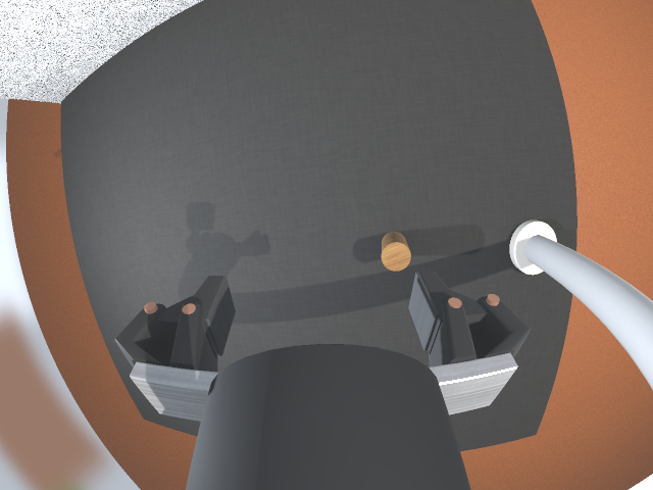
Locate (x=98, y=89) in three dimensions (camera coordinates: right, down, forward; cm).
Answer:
(-58.5, -39.9, 49.0)

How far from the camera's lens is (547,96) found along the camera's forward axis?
1.093 feet

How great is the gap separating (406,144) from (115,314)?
814 millimetres

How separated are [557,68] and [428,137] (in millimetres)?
1361

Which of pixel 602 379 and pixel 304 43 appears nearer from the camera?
pixel 304 43

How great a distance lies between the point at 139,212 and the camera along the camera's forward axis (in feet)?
1.738

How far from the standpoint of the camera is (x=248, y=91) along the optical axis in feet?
1.414

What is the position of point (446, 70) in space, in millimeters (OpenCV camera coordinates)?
(188, -273, 364)

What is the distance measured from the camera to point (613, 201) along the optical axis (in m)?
0.987

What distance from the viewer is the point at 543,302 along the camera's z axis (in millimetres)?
409

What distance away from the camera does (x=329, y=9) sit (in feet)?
1.221

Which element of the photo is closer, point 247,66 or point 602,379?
point 247,66

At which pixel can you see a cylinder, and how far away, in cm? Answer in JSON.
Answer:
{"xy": [395, 251], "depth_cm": 36.4}

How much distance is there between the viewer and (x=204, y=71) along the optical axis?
1.430 ft

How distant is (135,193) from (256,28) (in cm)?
42.1

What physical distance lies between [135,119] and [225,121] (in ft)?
0.821

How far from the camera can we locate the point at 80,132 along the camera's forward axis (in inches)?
20.79

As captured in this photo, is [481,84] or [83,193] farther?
[83,193]
